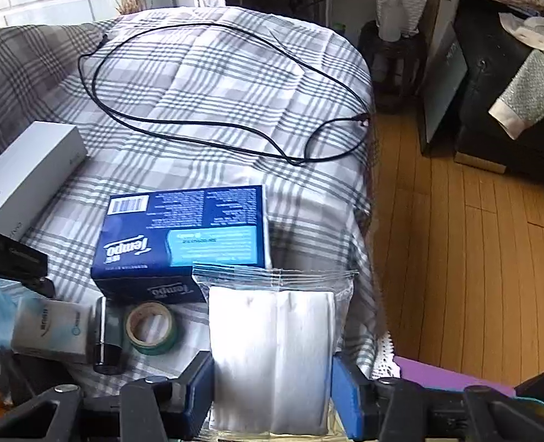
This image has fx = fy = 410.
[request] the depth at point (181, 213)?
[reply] Around 364 mm
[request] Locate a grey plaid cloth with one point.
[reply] (227, 89)
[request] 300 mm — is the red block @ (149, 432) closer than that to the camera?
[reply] Red block not visible
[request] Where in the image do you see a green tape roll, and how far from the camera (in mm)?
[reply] (151, 328), 355 mm
